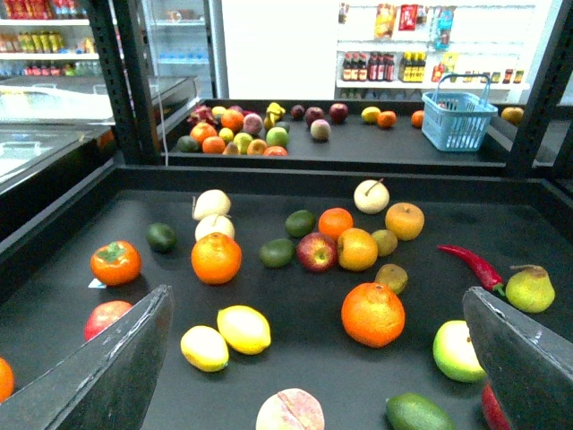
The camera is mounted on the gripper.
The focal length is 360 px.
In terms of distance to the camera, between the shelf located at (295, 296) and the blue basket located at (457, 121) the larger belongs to the blue basket.
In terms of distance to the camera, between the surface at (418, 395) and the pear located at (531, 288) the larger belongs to the pear located at (531, 288).
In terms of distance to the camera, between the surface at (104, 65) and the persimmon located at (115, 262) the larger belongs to the surface at (104, 65).
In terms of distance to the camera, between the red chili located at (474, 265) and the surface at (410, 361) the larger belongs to the red chili located at (474, 265).
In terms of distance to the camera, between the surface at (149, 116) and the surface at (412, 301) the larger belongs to the surface at (149, 116).
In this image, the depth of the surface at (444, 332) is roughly 557 millimetres.
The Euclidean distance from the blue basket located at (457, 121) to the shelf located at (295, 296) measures 1020 millimetres.
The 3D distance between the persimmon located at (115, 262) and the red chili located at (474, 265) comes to 722 millimetres.
